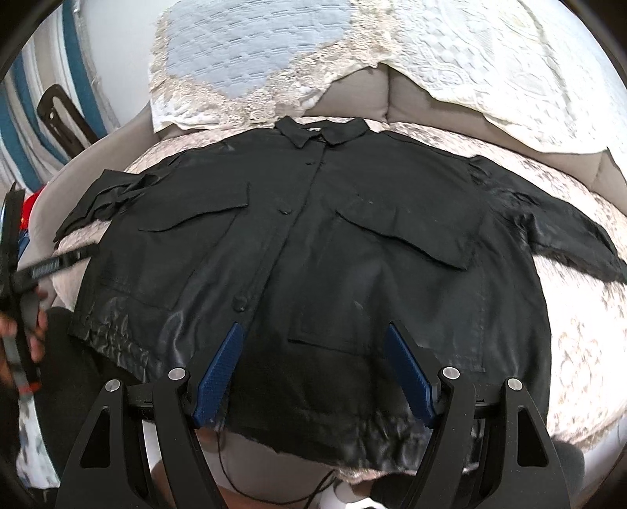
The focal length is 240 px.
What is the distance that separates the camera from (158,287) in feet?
0.683

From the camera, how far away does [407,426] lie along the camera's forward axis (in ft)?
0.401

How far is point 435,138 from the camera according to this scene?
42.5 cm

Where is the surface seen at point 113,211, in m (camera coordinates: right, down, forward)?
(-0.359, -0.092, 0.318)

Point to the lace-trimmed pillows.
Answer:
(243,58)

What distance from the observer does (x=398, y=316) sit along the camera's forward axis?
17.1 cm

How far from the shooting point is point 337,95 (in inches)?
18.40

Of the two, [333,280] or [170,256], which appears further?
[170,256]

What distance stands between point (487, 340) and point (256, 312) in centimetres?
19.5

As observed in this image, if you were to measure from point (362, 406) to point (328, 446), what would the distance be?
3.8 centimetres

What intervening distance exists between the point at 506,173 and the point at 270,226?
41.0 cm

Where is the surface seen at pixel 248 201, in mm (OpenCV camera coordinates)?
(-83, -79, 299)

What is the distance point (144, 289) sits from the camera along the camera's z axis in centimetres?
20.8

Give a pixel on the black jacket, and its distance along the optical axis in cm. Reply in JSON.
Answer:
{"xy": [313, 250], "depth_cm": 23.3}

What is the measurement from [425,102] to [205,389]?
0.622m

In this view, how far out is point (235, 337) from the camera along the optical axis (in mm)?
103

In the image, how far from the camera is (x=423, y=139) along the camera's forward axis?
42.5cm

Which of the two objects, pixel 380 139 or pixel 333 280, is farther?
pixel 380 139

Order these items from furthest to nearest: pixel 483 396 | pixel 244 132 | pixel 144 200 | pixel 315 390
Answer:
pixel 244 132
pixel 144 200
pixel 315 390
pixel 483 396
